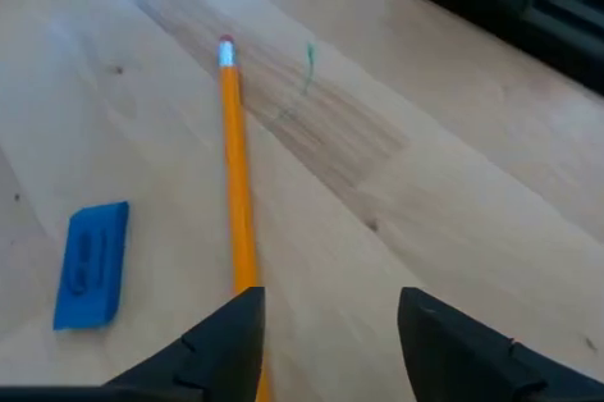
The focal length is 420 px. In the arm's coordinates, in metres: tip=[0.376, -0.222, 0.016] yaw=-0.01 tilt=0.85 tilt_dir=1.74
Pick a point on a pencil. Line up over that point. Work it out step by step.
Pencil: at (239, 218)
Spot straight below the gripper: (344, 327)
Offset right in the image ~ -0.034 m
Offset up in the image ~ 0.040 m
Image right, in the arm's axes = (cos(yaw), sin(yaw)) = (cos(-0.01), sin(-0.01)) = (1.000, -0.010)
Image up, in the arm's axes = (-sin(yaw), cos(yaw)) = (0.010, 1.000)
Move = offset right * image right + offset up * image up = -0.034 * (1.000, -0.010) + 0.040 * (0.010, 1.000) = (-0.034, 0.040) m
New position = tip + move = (0.376, -0.222) + (-0.034, 0.040) = (0.342, -0.182) m
Length of the move = sqrt((-0.034)**2 + 0.040**2) = 0.052 m
Lined up already (within 0.02 m)? 0.052 >= 0.02, so no
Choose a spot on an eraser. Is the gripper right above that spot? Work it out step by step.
Eraser: at (92, 261)
Spot straight below the gripper: (344, 327)
Offset right in the image ~ -0.089 m
Offset up in the image ~ 0.027 m
Image right, in the arm's axes = (cos(yaw), sin(yaw)) = (cos(-0.01), sin(-0.01)) = (1.000, -0.010)
Image up, in the arm's axes = (-sin(yaw), cos(yaw)) = (0.010, 1.000)
Move = offset right * image right + offset up * image up = -0.089 * (1.000, -0.010) + 0.027 * (0.010, 1.000) = (-0.089, 0.028) m
New position = tip + move = (0.376, -0.222) + (-0.089, 0.028) = (0.287, -0.194) m
Length of the move = sqrt((-0.089)**2 + 0.028**2) = 0.093 m
Lined up (within 0.02 m)? 0.093 >= 0.02, so no
